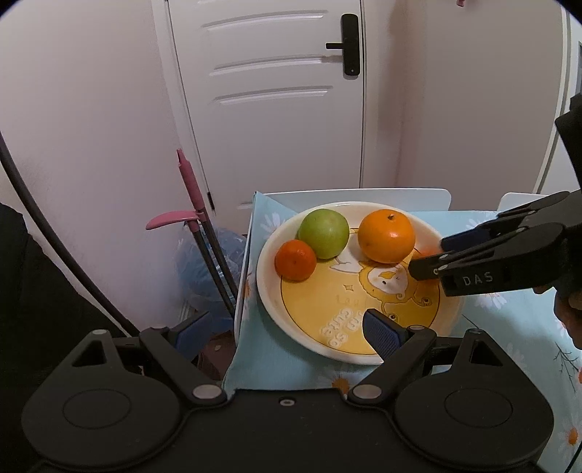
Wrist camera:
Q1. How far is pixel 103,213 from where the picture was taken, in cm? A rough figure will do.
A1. The depth is 62 cm.

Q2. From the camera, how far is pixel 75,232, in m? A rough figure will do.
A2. Looks like 0.51 m.

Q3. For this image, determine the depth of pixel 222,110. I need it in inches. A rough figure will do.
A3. 41 in.

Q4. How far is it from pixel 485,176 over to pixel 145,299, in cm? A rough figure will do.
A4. I'd say 111 cm.

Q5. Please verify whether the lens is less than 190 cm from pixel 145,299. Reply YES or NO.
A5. YES

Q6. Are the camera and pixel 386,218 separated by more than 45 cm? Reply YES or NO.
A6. NO

